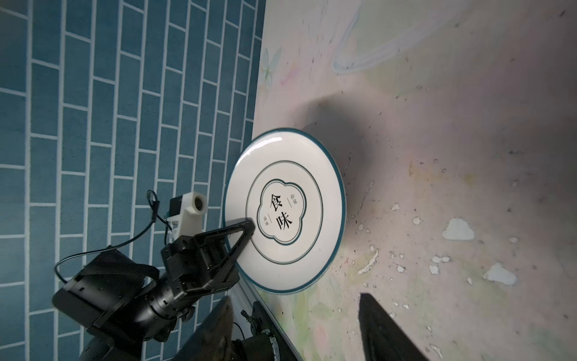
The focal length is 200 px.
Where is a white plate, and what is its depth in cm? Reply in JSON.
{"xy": [285, 189], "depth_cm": 25.4}
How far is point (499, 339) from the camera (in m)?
0.143
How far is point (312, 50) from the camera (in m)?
0.350
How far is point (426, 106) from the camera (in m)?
0.192
